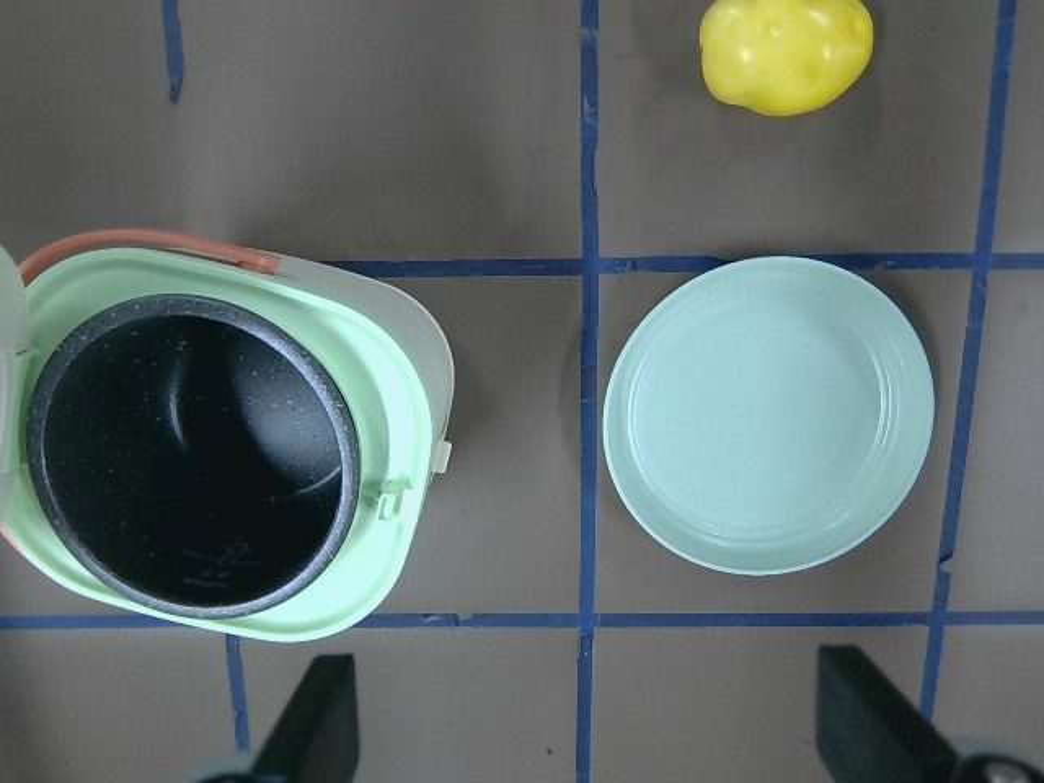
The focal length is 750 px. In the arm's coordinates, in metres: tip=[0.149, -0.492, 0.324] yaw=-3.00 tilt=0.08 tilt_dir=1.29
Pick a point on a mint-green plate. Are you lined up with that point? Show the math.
Mint-green plate: pixel (770, 400)
Going straight down, the gripper lands at: (561, 398)
Offset right in the image: about 0.132 m
Offset up in the image: about -0.001 m
Image right, in the arm's axes = (cos(yaw), sin(yaw)) = (cos(-3.00), sin(-3.00)) = (-0.990, -0.141)
Image up, in the arm's axes = (-sin(yaw), cos(yaw)) = (0.141, -0.990)
Move = offset right * image right + offset up * image up = 0.132 * (-0.990, -0.141) + (-0.001) * (0.141, -0.990) = (-0.131, -0.018) m
New position = tip + move = (0.149, -0.492) + (-0.131, -0.018) = (0.018, -0.510) m
Length of the move = sqrt((-0.131)^2 + (-0.018)^2) = 0.132 m
Lined up (within 0.02 m)? 0.132 >= 0.02, so no
